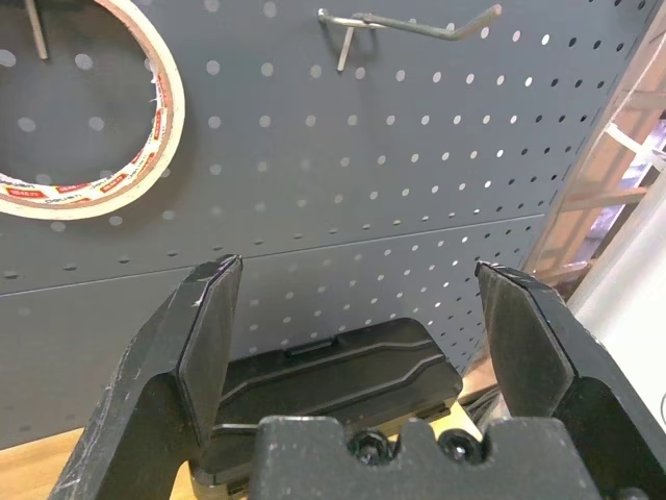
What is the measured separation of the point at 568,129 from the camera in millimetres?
318

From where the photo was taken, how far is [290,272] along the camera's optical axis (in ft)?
0.903

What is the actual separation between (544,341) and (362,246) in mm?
203

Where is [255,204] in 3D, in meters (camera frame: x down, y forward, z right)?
(-0.025, 0.237, -0.041)

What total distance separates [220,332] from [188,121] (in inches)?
5.11

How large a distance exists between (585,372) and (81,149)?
20.0 centimetres

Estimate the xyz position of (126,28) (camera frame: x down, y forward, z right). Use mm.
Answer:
(-87, 163, -80)

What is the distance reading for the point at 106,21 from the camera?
15.9 cm

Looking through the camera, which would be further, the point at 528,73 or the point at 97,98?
the point at 528,73

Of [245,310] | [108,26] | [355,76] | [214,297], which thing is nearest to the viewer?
[214,297]

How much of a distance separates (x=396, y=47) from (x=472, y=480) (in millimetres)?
218

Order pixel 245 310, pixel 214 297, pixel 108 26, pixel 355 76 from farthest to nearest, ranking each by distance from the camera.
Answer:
pixel 245 310
pixel 355 76
pixel 108 26
pixel 214 297

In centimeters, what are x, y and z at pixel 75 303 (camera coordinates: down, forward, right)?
(3.0, 22.4, -13.8)

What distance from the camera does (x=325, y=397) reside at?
0.280 metres

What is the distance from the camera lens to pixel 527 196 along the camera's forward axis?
33.7 cm

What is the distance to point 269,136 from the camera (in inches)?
8.61

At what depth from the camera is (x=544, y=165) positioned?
1.071 ft

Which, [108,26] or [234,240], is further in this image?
[234,240]

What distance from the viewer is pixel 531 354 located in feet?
0.309

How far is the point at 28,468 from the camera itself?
0.259m

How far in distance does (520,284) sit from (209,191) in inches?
6.55

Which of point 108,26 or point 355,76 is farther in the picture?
point 355,76

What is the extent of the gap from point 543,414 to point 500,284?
0.035 meters
